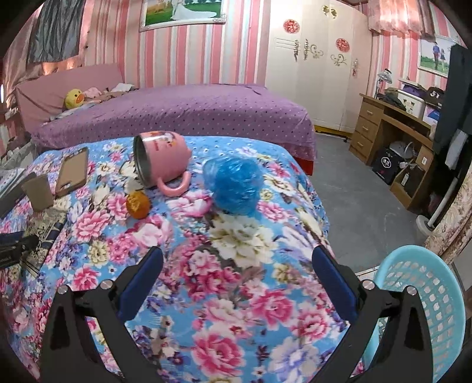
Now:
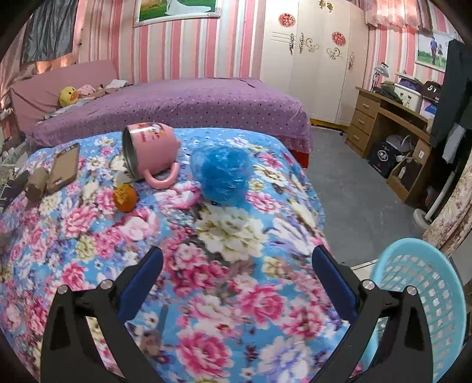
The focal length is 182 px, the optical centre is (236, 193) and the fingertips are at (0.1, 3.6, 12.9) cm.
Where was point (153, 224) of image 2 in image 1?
[167, 231]
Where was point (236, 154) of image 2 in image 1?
[249, 165]
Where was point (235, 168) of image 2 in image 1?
[248, 179]
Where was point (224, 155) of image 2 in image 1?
[238, 167]
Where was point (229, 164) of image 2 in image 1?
[243, 176]
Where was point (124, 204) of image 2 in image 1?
[137, 211]
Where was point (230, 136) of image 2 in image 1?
[239, 145]
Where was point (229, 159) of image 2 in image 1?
[242, 171]
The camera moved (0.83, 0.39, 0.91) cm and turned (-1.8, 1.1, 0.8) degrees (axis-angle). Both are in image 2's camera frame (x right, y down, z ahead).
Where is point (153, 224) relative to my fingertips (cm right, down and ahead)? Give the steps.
In image 1: (167, 231)
Lens distortion: too large to triangulate
Estimated depth ≈ 17.0 cm
Right of the camera ≈ -8.4 cm
Down from the camera ≈ 3.2 cm
From the fingertips = (right, down, depth) - fingertips = (-8.4, 3.2, 17.0) - (0.1, 3.6, 12.9) = (-8.5, -0.4, 4.1) cm
Would closing now pinch that exact spot? no
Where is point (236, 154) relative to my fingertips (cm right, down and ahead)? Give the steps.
In image 1: (249, 165)
Lens distortion: small
With the camera's turn undone = (249, 165) rotated by (1.8, -1.1, -0.8) degrees = (245, 159)
Disparity in x = 245 - 236 = 9 px, too small to triangulate
Estimated depth ≈ 17.7 cm
Right of the camera = (x - centre x) * depth / focal length = (236 - 236) * 17.7 / 182 = 0.0 cm
Down from the camera = (y - centre y) * depth / focal length = (154 - 193) * 17.7 / 182 = -3.8 cm
From the fingertips = (right, down, depth) - fingertips = (0.0, -3.8, 17.7) - (0.1, 3.6, 12.9) = (-0.1, -7.4, 4.8) cm
Would closing now pinch that exact spot? no
